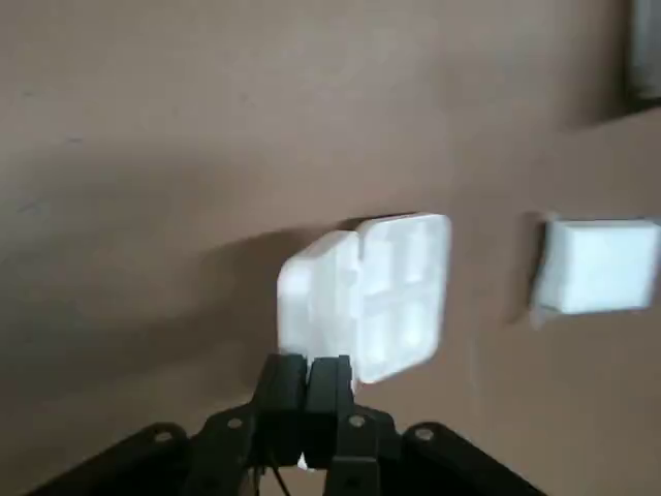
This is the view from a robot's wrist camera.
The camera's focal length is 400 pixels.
Order pixel <614, 203> and pixel <216, 151> by distance to the camera: which is closest? Answer: Pixel <216, 151>.
Order pixel <116, 278> and pixel <29, 69> by distance to the camera: which is closest? Answer: Pixel <29, 69>.
Let me know the depth of pixel <27, 216>. Report lengths in cm. Answer: 21.8 cm.
